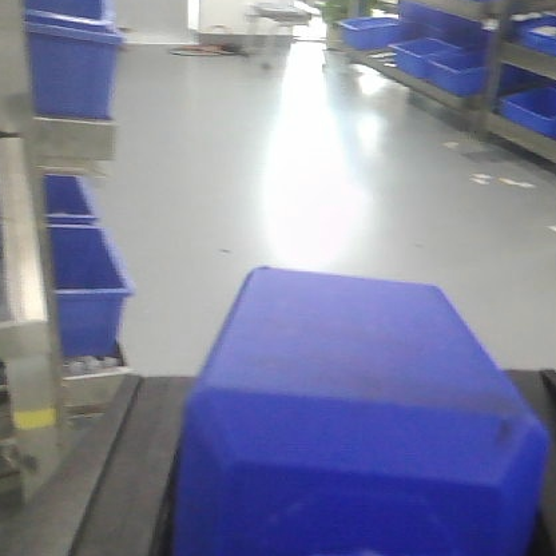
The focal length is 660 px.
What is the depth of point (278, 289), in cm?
11.0
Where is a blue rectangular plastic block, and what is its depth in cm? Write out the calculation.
Position in the image: (354, 425)
Endpoints: (183, 424), (540, 424)
Size in the image = 540 - 183 = 357 px
Real size: about 4.1 cm
Distance = focal length * real size / size in the image = 660 * 4.1 / 357 = 7.6 cm
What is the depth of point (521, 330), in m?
2.237
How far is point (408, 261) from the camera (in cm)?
264.7
